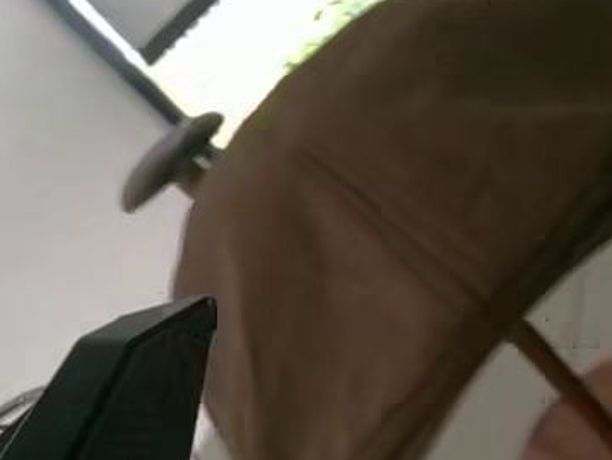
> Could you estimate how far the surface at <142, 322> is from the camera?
That's 0.087 m.
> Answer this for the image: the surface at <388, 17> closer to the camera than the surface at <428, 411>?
nope
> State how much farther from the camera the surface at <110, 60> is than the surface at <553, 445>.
Depth difference is 0.562 m.
